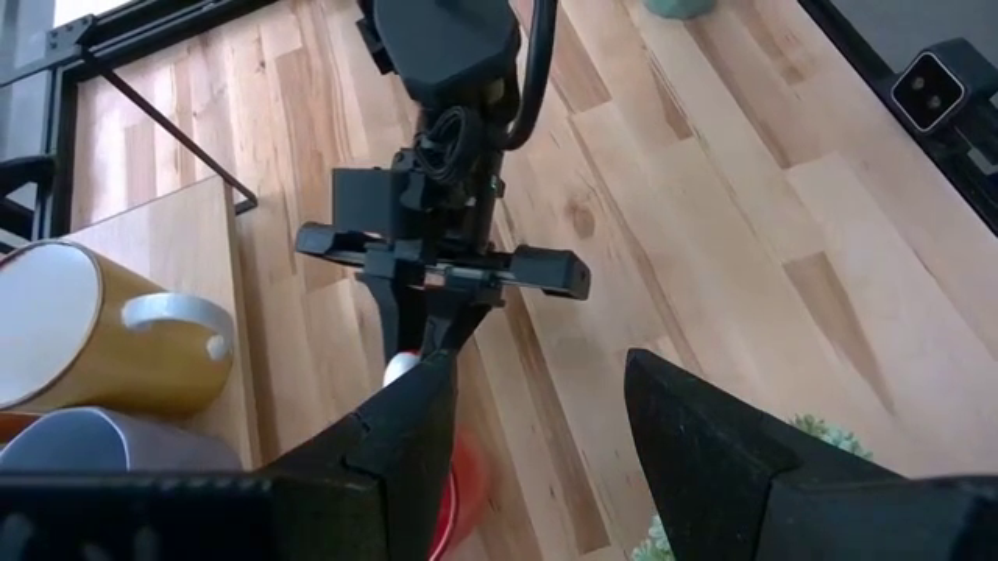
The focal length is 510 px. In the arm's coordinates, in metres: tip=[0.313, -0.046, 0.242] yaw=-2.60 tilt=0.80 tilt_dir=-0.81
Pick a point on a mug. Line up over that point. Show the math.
Mug: at (116, 343)
Going straight down, the gripper lands at: (602, 467)
Gap right in the picture ≈ -0.242 m
Gap up in the picture ≈ 0.052 m
Picture right, in the arm's axes = (cos(yaw), sin(yaw)) = (cos(-2.60), sin(-2.60)) = (-0.857, -0.516)
Picture up, in the arm's axes = (-sin(yaw), cos(yaw)) = (0.516, -0.857)
Move = gap right * picture right + gap up * picture up = -0.242 * (-0.857, -0.516) + 0.052 * (0.516, -0.857) = (0.234, 0.080) m
Target = tip + move = (0.313, -0.046) + (0.234, 0.080) = (0.547, 0.034) m
Length of the move = sqrt(0.234^2 + 0.080^2) = 0.247 m
Already lined up (within 0.02 m)? 0.247 >= 0.02, so no
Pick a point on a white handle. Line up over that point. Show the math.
White handle: at (164, 306)
Going straight down, the gripper lands at: (602, 467)
Gap right in the picture ≈ -0.215 m
Gap up in the picture ≈ 0.071 m
Picture right, in the arm's axes = (cos(yaw), sin(yaw)) = (cos(-2.60), sin(-2.60)) = (-0.857, -0.516)
Picture up, in the arm's axes = (-sin(yaw), cos(yaw)) = (0.516, -0.857)
Move = gap right * picture right + gap up * picture up = -0.215 * (-0.857, -0.516) + 0.071 * (0.516, -0.857) = (0.221, 0.050) m
Target = tip + move = (0.313, -0.046) + (0.221, 0.050) = (0.534, 0.004) m
Length of the move = sqrt(0.221^2 + 0.050^2) = 0.227 m
Already lined up (within 0.02 m)? 0.227 >= 0.02, so no
